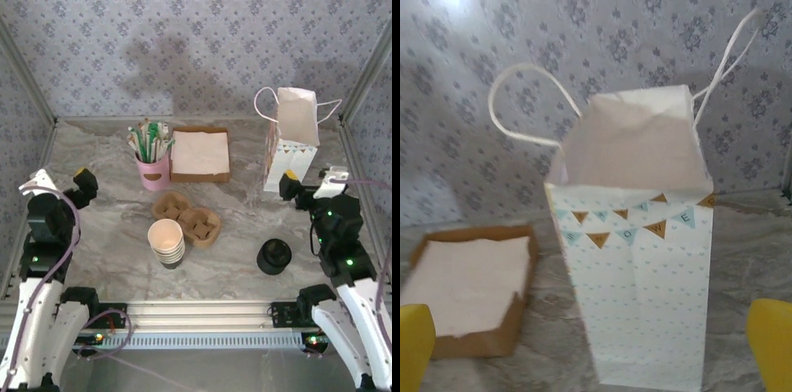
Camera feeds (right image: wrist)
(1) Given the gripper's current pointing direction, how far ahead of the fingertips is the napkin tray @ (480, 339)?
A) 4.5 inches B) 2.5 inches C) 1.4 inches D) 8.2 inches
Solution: D)
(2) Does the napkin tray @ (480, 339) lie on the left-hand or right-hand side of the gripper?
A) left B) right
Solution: A)
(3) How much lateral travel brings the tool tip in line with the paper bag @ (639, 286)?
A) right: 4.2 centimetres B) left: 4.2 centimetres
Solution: A)
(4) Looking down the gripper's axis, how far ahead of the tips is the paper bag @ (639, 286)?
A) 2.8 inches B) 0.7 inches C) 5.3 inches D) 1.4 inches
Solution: C)
